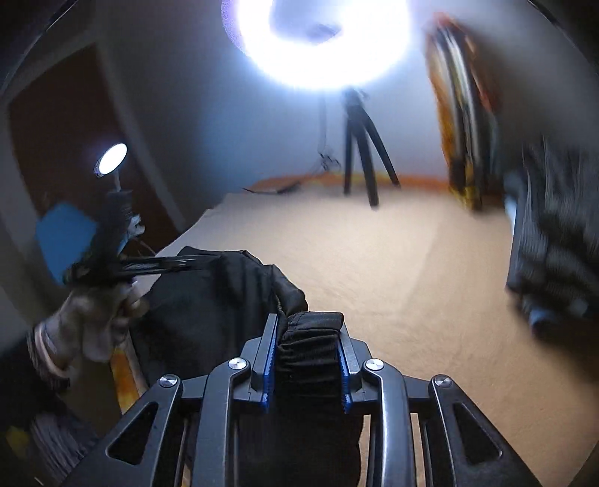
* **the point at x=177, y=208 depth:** 1.67 metres
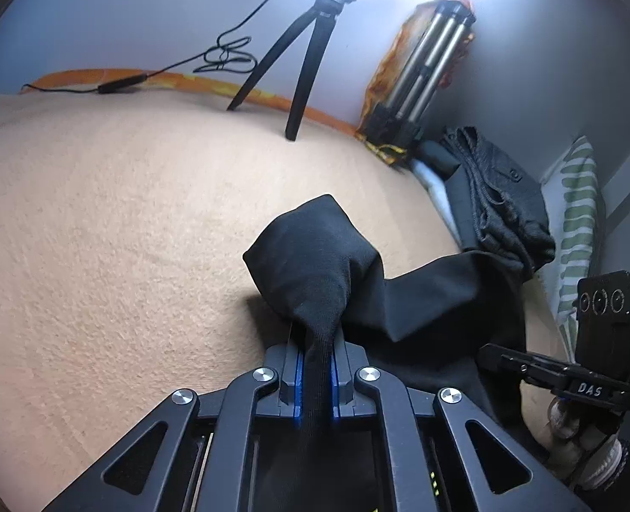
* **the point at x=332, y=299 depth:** 0.11 metres
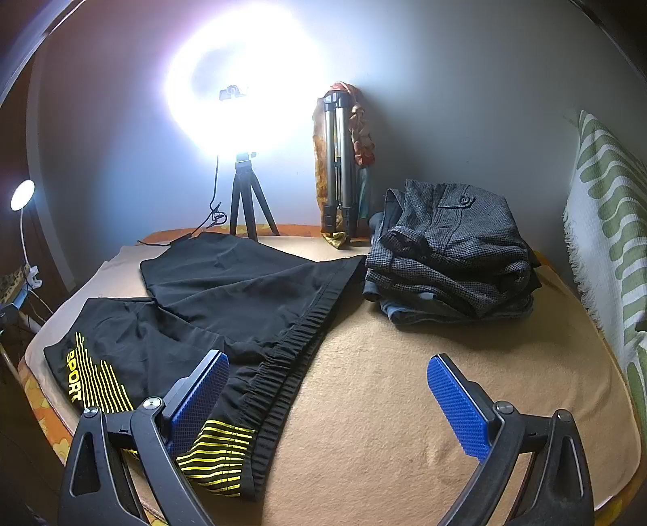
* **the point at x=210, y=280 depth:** 0.37 metres
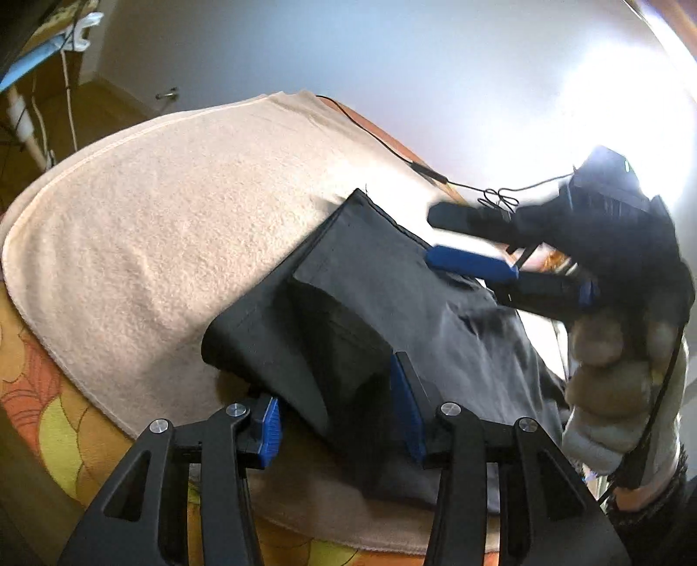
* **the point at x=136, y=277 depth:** 0.11 metres
